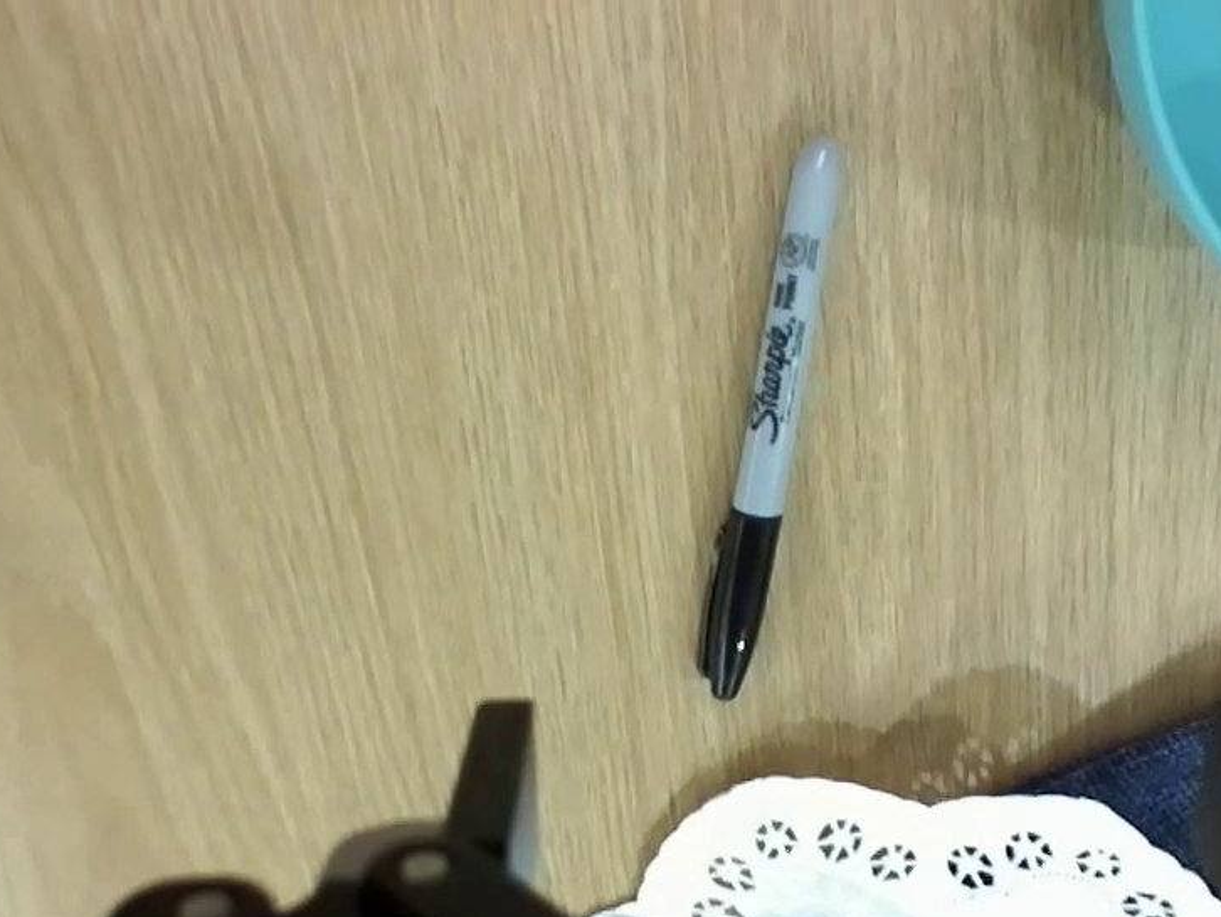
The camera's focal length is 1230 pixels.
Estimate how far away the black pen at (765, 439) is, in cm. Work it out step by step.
Real size: about 13.6 cm
Opposite edges: (718, 697), (821, 139)
Size in pixels = sqrt((821 - 718)^2 + (697 - 139)^2) = 567 px
Depth = focal length * real size / size in pixels = 1230 * 13.6 / 567 = 29.5 cm
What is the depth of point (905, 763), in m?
0.337
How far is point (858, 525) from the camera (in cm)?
31.2
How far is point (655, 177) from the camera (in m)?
0.280
